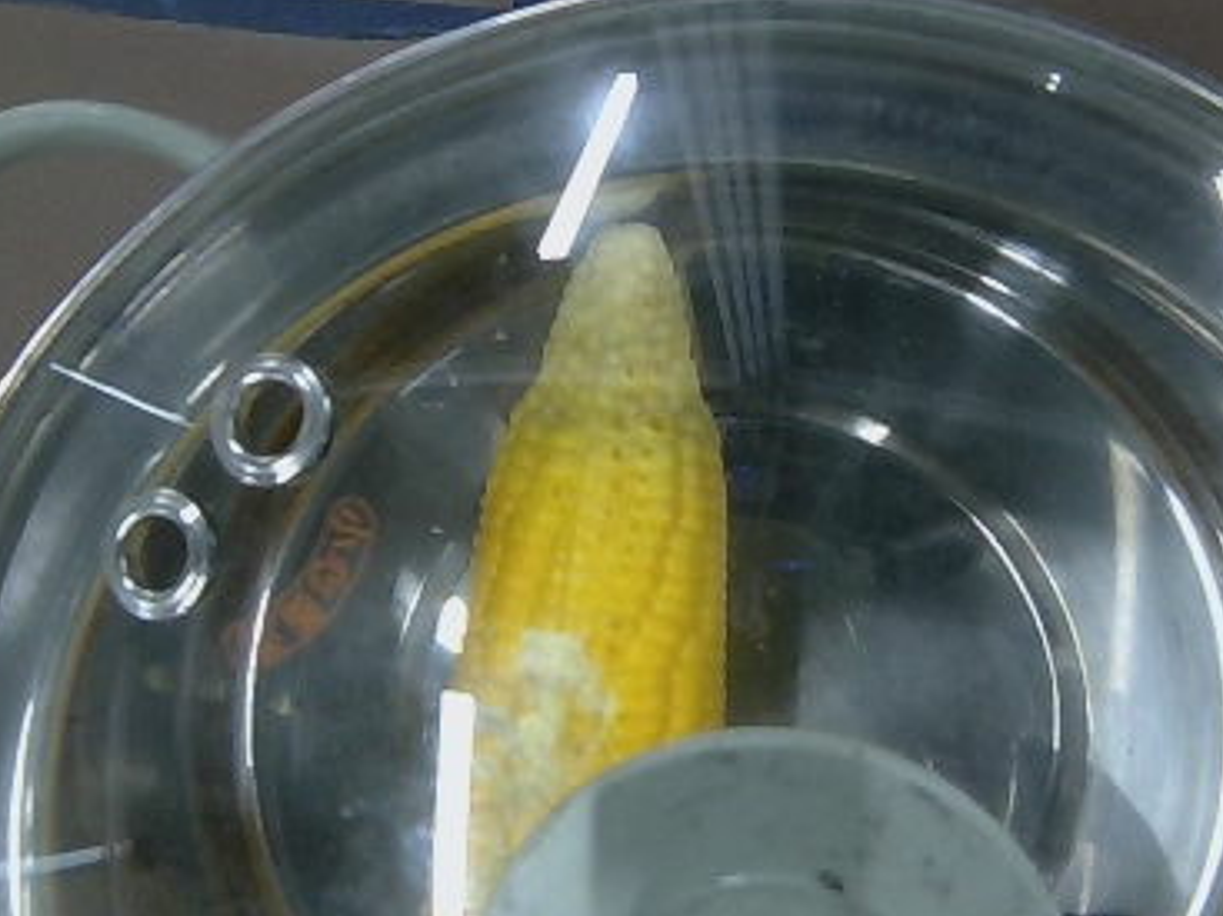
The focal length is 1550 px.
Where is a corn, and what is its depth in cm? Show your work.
Position in the image: (594, 637)
Endpoints: (474, 566), (724, 566)
Apparent size = 724 - 474 = 250 px
True size ~ 4.1 cm
Depth = focal length * true size / apparent size = 1550 * 4.1 / 250 = 25.4 cm
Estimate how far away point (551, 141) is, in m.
0.22
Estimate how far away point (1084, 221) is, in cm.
21.9
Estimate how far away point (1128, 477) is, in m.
0.28
